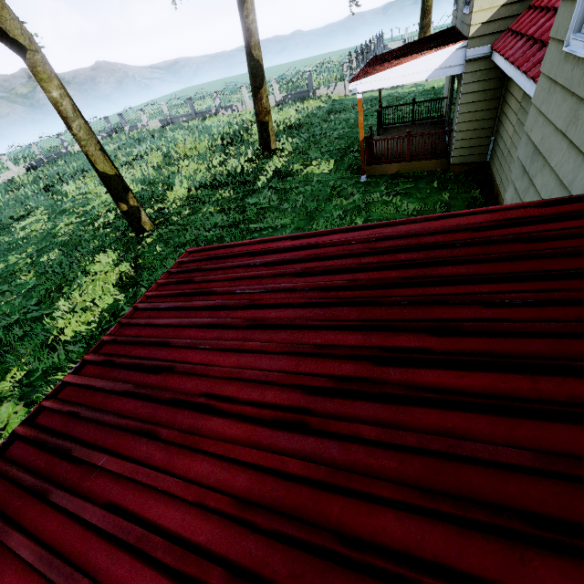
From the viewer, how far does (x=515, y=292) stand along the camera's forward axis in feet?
4.40

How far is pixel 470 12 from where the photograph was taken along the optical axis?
7.62m

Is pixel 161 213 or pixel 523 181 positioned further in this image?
pixel 161 213

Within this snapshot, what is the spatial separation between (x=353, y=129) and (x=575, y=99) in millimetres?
16660

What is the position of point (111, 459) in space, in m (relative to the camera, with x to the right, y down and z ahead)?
(-0.84, 0.78, 1.37)

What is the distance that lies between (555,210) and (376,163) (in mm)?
10574

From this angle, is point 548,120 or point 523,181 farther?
point 523,181

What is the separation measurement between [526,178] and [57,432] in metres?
4.37

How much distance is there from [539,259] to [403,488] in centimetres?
128

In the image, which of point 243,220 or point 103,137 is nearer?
point 243,220

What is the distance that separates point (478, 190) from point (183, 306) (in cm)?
955

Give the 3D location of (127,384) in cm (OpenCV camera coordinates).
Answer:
(-98, 55, 174)

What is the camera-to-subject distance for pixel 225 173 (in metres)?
14.4

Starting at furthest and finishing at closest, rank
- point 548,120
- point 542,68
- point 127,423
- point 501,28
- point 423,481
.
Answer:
point 501,28 > point 542,68 > point 548,120 > point 127,423 > point 423,481

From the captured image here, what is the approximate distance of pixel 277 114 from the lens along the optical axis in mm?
22656

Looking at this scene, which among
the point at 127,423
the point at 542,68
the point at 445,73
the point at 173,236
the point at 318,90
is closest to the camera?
the point at 127,423

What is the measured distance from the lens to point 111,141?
3134 centimetres

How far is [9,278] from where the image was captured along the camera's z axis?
440 inches

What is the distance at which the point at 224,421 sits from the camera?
1347 mm

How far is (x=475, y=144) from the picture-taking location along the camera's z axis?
9.18 meters

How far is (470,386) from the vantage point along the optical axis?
110 cm

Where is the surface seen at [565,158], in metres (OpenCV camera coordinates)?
(2.05, -1.01, 2.20)

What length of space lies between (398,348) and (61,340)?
9103 mm
